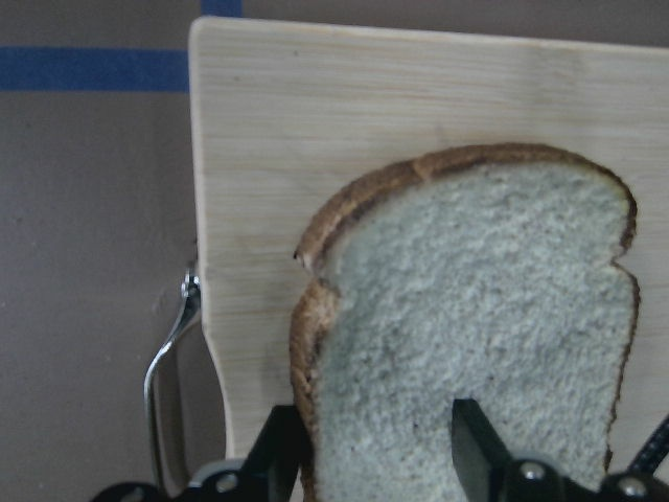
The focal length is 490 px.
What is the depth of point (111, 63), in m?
0.118
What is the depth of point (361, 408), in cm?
13.8
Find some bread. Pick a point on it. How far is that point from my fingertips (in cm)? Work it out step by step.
Where the fingertips would meet: at (372, 426), depth ≈ 16.0 cm
Bread: at (467, 279), depth ≈ 13.1 cm
Ahead = object depth - fingertip depth = 13.1 - 16.0 = -2.9 cm
Right of the fingertips ≈ 2.4 cm
Down from the fingertips ≈ -5.0 cm
Straight-line distance = √(ahead² + right² + down²) = √((-2.9)² + 2.4² + (-5.0)²) = 6.3 cm
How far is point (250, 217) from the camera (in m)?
0.125
